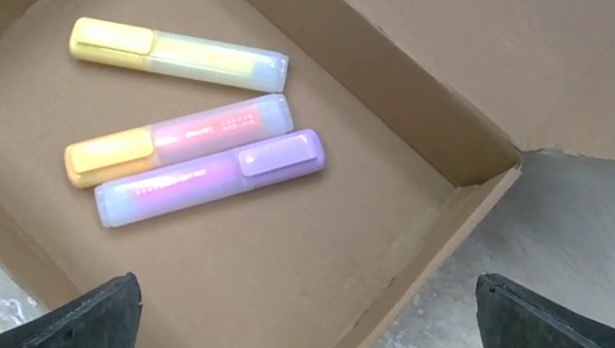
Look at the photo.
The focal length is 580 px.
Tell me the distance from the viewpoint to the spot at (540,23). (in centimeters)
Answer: I'd say 30.4 cm.
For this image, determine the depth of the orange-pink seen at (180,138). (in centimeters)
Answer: It's roughly 29.8 cm from the lens.
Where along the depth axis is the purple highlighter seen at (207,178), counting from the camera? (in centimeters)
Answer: Approximately 29.4 cm.
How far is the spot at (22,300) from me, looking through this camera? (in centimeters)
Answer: That's 28.8 cm.
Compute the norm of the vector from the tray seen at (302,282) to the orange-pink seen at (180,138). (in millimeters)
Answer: They're about 97 mm apart.
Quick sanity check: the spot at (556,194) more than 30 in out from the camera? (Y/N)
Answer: N
